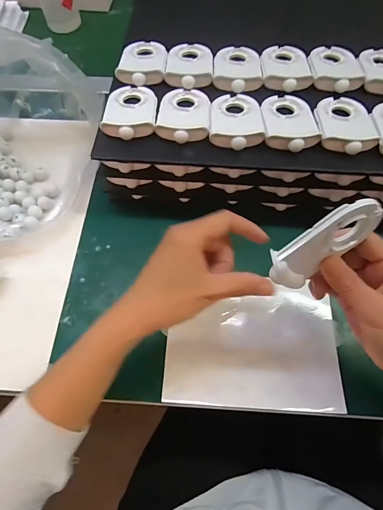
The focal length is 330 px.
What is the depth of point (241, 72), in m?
0.395
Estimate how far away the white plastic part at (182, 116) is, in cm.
36.5
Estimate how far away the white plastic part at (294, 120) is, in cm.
35.9
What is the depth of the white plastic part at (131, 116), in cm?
37.0
